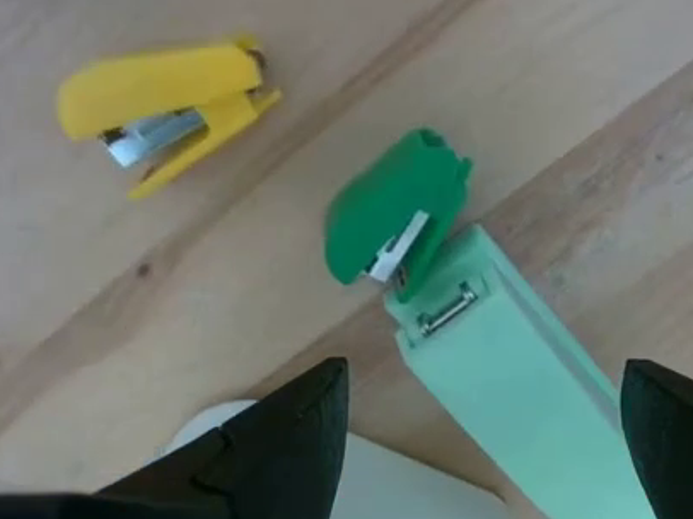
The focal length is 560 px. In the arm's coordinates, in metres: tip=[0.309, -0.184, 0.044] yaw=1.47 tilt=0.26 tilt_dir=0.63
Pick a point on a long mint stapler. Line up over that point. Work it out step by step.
Long mint stapler: pixel (538, 400)
Spot straight below the gripper: (466, 333)
Gap right in the image ≈ 0.015 m
Gap up in the image ≈ -0.016 m
Image right, in the arm's axes = (cos(yaw), sin(yaw)) = (cos(1.47), sin(1.47)) = (0.101, 0.995)
Image up, in the arm's axes = (-sin(yaw), cos(yaw)) = (-0.995, 0.101)
Move = gap right * image right + gap up * image up = 0.015 * (0.101, 0.995) + (-0.016) * (-0.995, 0.101) = (0.017, 0.013) m
New position = tip + move = (0.309, -0.184) + (0.017, 0.013) = (0.326, -0.171) m
Length of the move = sqrt(0.017^2 + 0.013^2) = 0.021 m
Lined up already (within 0.02 m)? 0.021 >= 0.02, so no
